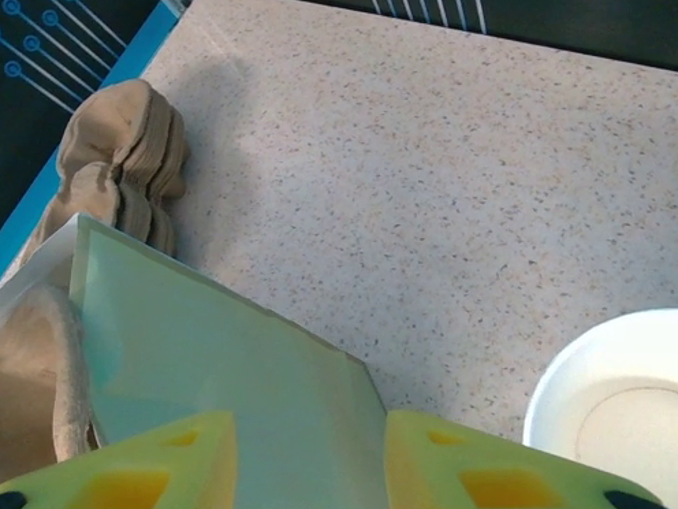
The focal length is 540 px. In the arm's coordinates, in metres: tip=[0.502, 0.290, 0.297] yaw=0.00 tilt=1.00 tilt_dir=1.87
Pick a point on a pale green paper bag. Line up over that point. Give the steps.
Pale green paper bag: at (177, 346)
Where the gripper would land: (500, 486)
Error right in the image ≈ -0.074 m
Error up in the image ≈ 0.039 m
Image right, in the arm's axes = (cos(yaw), sin(yaw)) = (cos(0.00), sin(0.00)) = (1.000, 0.000)
Image up, in the arm's axes = (-sin(yaw), cos(yaw)) = (0.000, 1.000)
Move = error right × image right + error up × image up = -0.074 × (1.000, 0.000) + 0.039 × (0.000, 1.000) = (-0.074, 0.039) m
New position = tip + move = (0.502, 0.290) + (-0.074, 0.039) = (0.428, 0.329) m
Distance to move = √((-0.074)² + 0.039²) = 0.084 m
Lined up before the move (within 0.02 m)? 0.084 ≥ 0.02, so no
